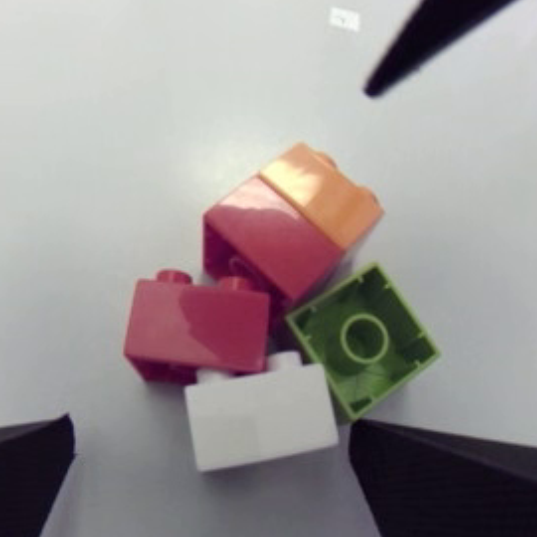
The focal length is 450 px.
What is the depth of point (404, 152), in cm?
15.7
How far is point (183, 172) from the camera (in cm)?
15.2
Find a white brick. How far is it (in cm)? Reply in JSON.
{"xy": [259, 410], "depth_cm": 9.6}
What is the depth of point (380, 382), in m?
0.114
